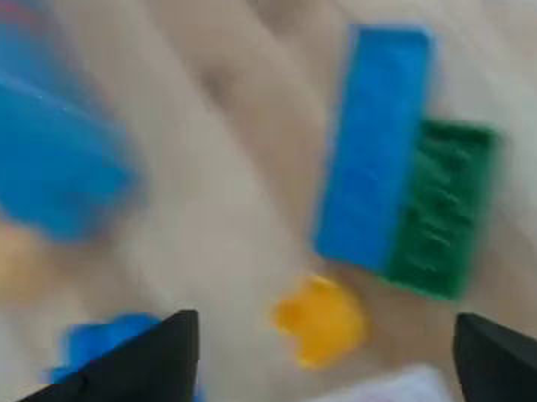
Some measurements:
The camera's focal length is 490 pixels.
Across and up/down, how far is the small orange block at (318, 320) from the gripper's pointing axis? right 0.005m, down 0.045m
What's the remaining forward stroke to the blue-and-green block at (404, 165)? 0.097m
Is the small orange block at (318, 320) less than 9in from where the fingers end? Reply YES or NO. YES
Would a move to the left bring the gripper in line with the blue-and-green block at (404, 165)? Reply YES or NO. NO
